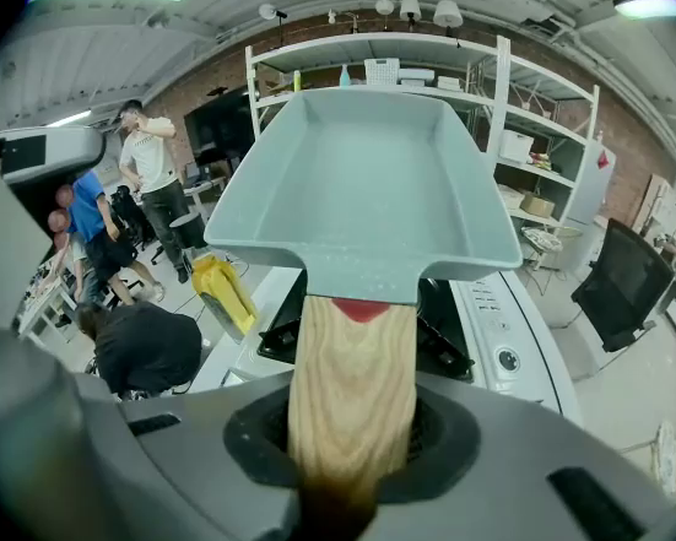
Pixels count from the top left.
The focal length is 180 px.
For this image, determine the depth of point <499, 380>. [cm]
~13 centimeters.

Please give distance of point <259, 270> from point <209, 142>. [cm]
~181 centimeters.

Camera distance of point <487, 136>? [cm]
~129 centimeters.

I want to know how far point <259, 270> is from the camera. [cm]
~180 centimeters.

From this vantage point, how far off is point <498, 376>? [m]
~0.13 meters.

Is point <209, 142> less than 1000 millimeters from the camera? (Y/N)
N.

